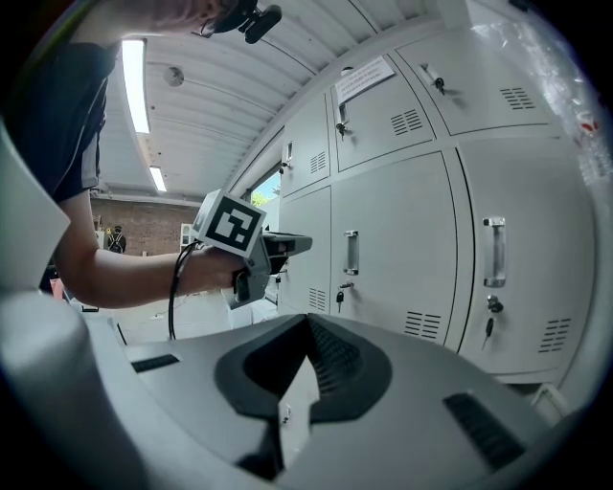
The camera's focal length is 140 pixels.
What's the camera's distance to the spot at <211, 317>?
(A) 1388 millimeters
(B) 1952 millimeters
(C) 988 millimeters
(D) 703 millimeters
(B)
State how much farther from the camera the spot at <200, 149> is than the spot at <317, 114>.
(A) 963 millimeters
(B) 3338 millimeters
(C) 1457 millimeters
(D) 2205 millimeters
(C)
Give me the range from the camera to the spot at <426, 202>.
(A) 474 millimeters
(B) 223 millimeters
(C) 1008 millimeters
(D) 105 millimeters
(B)
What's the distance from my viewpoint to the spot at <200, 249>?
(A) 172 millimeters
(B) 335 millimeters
(A)
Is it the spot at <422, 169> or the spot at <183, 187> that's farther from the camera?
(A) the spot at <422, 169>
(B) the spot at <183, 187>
(B)
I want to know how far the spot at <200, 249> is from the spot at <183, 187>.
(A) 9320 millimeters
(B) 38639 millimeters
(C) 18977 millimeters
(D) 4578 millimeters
(D)
